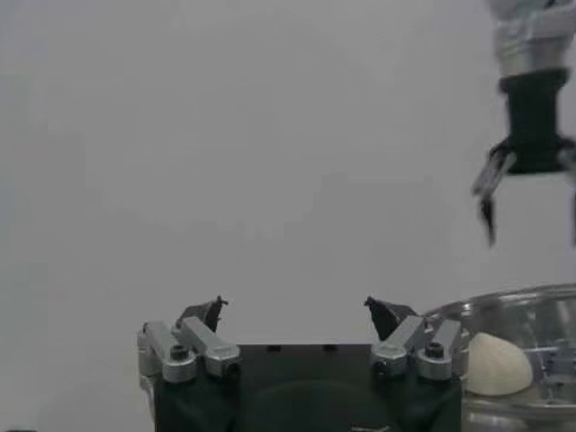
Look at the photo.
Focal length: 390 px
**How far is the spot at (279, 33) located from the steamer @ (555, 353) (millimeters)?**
566 mm

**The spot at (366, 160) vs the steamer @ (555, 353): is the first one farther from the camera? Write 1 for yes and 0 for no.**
1

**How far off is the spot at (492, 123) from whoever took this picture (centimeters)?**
70.0 cm

